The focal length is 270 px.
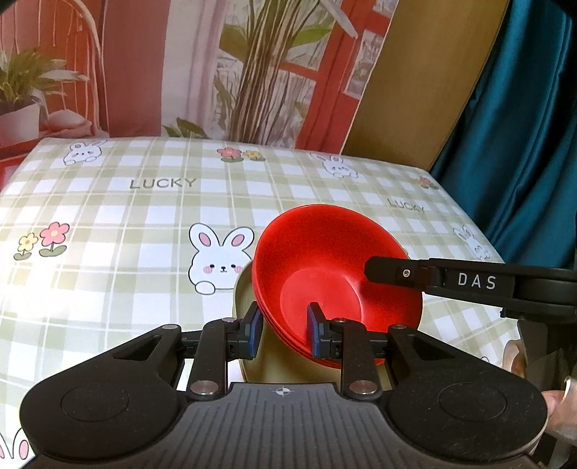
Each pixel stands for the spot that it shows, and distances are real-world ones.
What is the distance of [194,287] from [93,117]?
421 millimetres

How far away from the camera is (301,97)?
1.533 feet

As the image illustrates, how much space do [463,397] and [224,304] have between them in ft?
0.721

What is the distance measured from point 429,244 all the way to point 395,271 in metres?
0.292

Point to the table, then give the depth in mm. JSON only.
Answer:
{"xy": [126, 217], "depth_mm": 279}

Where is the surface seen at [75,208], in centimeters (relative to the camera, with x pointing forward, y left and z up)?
(26.3, 26.0, 4.2)

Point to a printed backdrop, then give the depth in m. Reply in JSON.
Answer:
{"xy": [216, 72], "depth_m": 0.396}

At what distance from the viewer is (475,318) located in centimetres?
30.7

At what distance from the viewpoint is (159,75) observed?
369mm

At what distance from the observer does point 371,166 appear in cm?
54.3

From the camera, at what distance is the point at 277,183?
400 mm

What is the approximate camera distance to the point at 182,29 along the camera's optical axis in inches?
12.18

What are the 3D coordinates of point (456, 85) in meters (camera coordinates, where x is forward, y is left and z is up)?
(0.481, -0.432, 0.390)

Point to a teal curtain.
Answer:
(523,144)

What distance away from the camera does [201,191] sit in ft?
1.127

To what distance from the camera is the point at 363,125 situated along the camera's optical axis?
22.43 inches

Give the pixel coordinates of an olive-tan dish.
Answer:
(269, 364)

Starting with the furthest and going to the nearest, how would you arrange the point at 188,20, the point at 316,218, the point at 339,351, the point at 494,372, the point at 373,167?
the point at 373,167, the point at 188,20, the point at 316,218, the point at 339,351, the point at 494,372

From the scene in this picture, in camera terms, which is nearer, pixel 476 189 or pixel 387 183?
pixel 387 183

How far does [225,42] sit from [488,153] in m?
0.653

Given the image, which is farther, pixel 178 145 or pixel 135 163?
pixel 178 145
